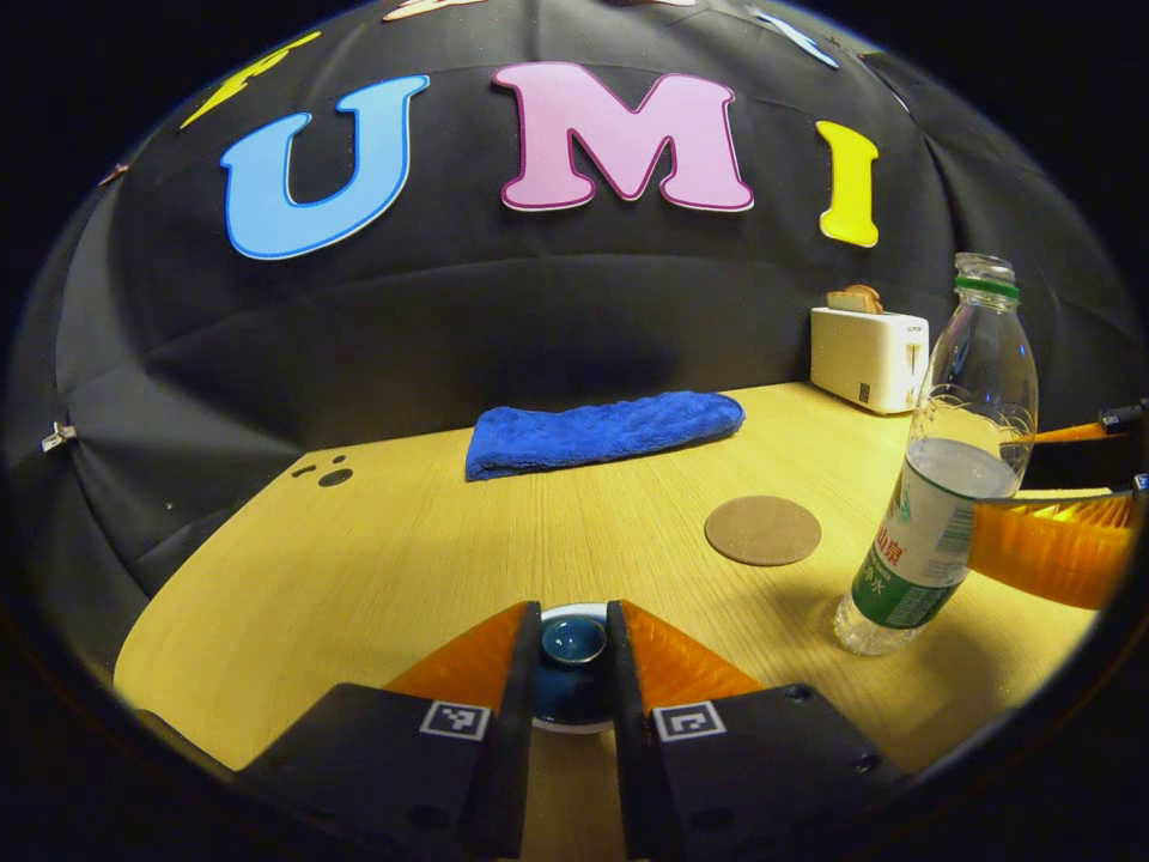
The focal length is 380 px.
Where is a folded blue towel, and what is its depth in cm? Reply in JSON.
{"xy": [601, 431], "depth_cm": 48.0}
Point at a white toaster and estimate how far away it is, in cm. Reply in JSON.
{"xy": [864, 353], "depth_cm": 40.5}
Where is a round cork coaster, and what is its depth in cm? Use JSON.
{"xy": [763, 530], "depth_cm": 25.7}
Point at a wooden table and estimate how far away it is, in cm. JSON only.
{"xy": [421, 564], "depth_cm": 27.9}
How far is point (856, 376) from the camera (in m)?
0.438
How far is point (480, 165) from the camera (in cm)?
35.7
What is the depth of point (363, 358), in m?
0.483
